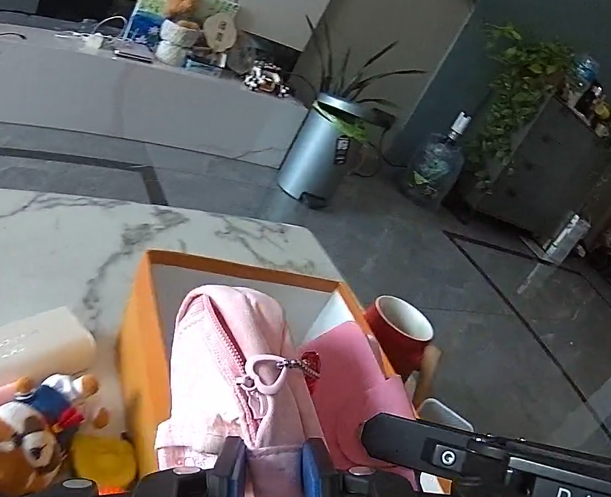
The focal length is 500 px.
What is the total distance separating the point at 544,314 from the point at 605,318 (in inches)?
42.25

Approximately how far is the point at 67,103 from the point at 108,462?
153.0 cm

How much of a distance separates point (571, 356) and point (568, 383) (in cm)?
30.1

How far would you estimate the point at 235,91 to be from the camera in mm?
1802

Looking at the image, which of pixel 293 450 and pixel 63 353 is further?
pixel 63 353

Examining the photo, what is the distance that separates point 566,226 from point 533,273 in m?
0.696

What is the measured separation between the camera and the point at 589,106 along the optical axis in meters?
2.774

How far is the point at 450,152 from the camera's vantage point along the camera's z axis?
8.167 ft

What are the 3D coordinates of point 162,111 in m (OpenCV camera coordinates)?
(-0.502, -0.505, 1.726)

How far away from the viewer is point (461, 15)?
217.1 cm

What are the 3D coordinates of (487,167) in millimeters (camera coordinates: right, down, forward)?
(995, -467, 2635)

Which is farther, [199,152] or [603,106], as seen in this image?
[603,106]

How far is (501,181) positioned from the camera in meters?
2.654

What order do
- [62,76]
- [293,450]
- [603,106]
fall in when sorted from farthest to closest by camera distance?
[603,106]
[62,76]
[293,450]

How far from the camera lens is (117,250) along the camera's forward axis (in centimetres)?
56.7

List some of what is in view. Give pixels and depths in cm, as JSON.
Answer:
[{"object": "white box", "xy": [7, 351], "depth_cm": 34.5}, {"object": "pink zip pouch", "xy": [236, 378], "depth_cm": 13.8}, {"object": "orange box", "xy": [138, 351], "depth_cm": 35.4}, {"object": "plush dog", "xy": [27, 439], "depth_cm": 26.9}, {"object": "yellow toy", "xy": [104, 459], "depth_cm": 32.3}]

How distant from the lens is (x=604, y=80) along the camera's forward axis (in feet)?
8.874

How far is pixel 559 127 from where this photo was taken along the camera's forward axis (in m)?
2.555
